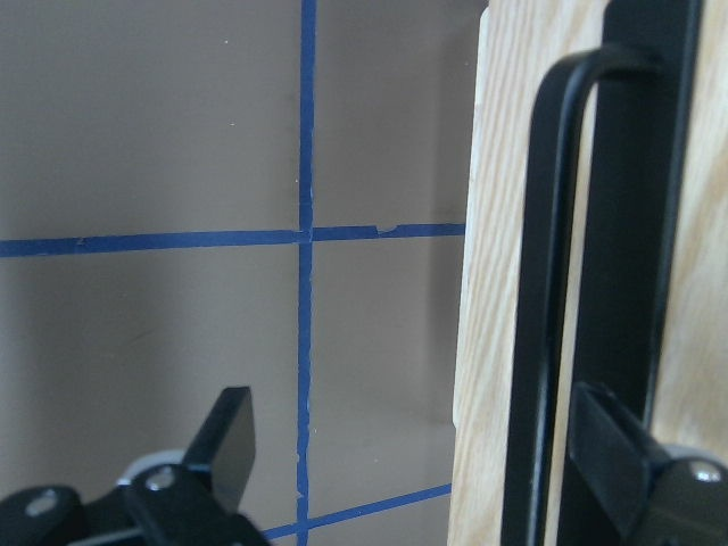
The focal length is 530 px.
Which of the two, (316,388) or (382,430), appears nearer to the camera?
(316,388)

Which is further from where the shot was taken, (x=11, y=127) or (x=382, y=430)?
(x=382, y=430)

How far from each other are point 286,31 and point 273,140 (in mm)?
67

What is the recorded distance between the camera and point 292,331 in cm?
38.0

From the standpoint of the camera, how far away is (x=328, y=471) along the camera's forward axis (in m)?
0.420

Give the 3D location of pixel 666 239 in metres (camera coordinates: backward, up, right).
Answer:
(-0.136, 0.008, 0.075)

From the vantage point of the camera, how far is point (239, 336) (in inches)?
14.39

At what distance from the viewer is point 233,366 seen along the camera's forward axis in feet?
1.212

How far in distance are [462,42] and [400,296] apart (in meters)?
0.188

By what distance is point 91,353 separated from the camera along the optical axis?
0.332m

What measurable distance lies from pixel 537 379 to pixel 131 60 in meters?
0.287

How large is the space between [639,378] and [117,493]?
0.424 feet

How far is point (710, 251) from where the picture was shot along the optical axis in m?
0.133

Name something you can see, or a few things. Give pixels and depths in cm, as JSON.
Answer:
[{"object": "handle bar", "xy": [540, 284], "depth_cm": 12.9}]

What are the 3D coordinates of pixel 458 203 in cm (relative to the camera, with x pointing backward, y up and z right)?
(-40.6, 5.2, 6.5)

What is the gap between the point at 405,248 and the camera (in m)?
0.398

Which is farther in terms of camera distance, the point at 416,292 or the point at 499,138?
the point at 416,292

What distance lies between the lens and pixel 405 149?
37.9 centimetres
